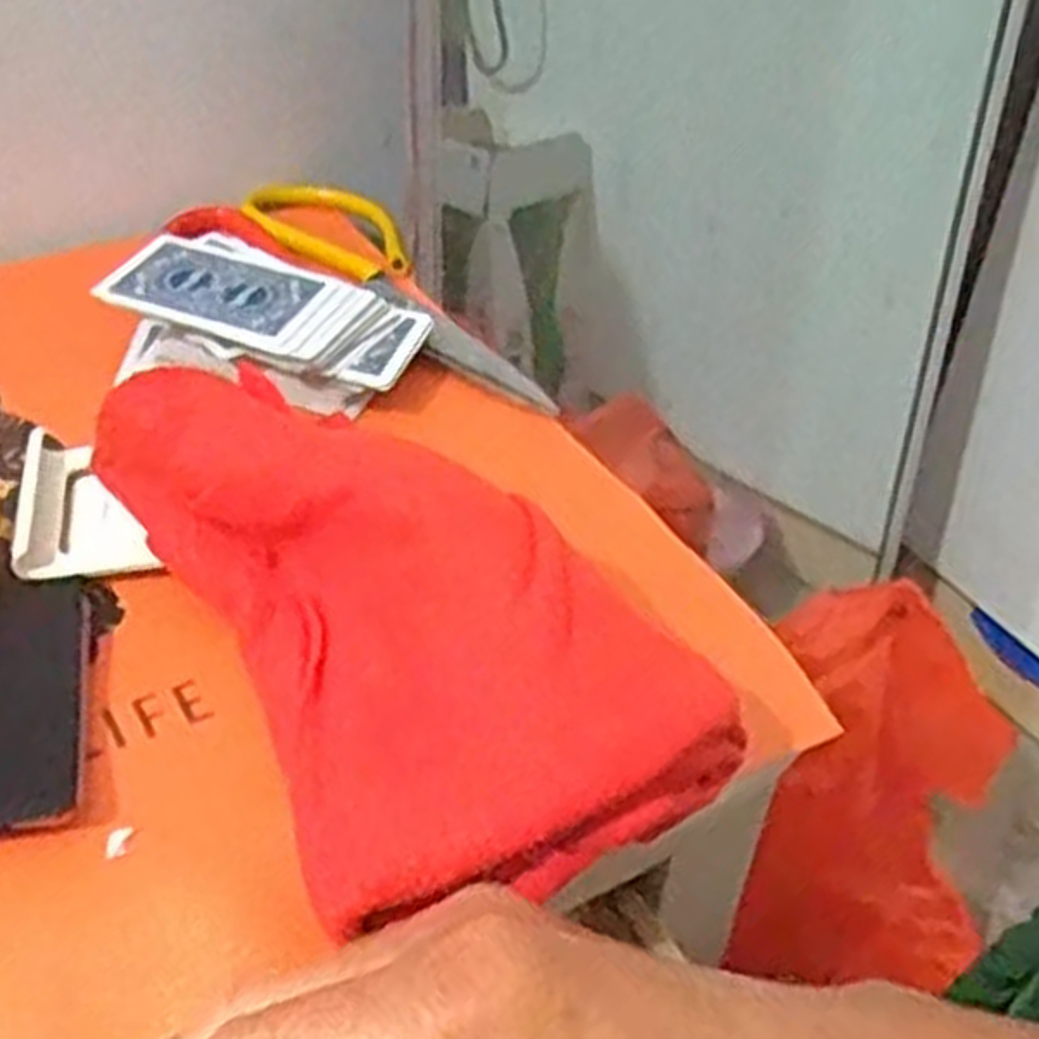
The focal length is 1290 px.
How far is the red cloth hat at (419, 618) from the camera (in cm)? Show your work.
Edges: (255, 374), (520, 891)
Physical size ≈ 17.5 cm
Size in the image = √((520 − 255)² + (891 − 374)²) = 581 px
Depth = focal length × physical size / size in the image = 1290 × 17.5 / 581 = 38.9 cm
